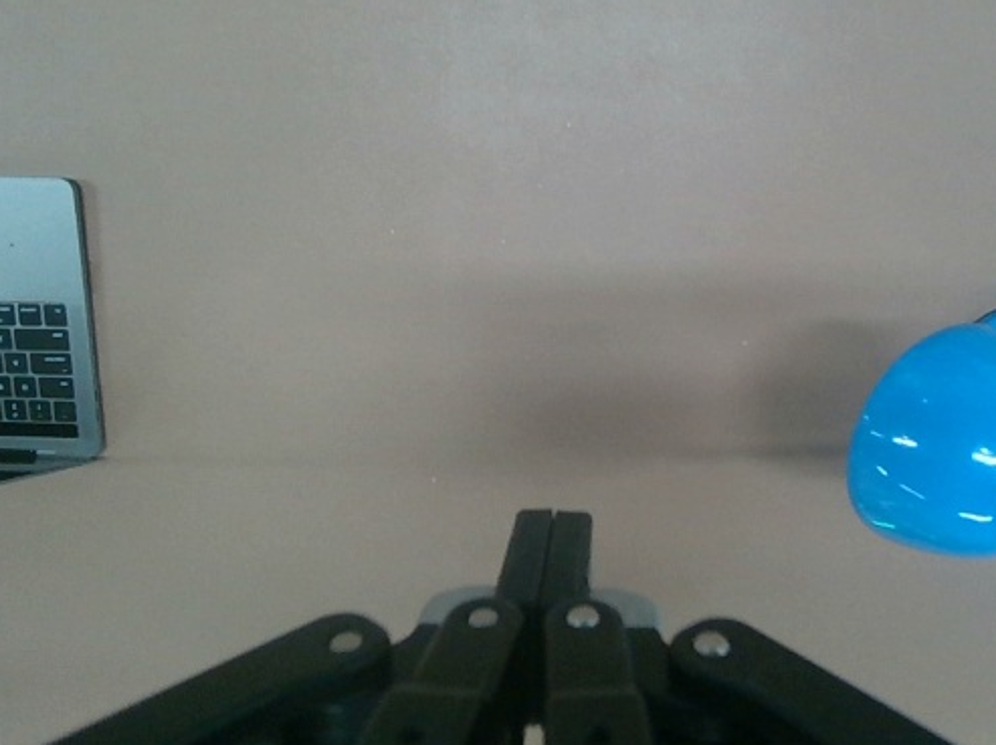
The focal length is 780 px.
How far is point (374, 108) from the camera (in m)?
0.55
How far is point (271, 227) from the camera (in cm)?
56.6
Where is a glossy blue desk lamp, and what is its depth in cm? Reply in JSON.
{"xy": [988, 429], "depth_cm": 34.1}
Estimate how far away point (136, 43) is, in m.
0.54
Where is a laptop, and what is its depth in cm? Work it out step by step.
Position in the image: (27, 344)
Opposite edges: (30, 178), (30, 473)
Size in pixels = 473 - 178 = 295 px
Actual size ≈ 22.5 cm
Depth = focal length × actual size / size in pixels = 780 × 22.5 / 295 = 59.5 cm
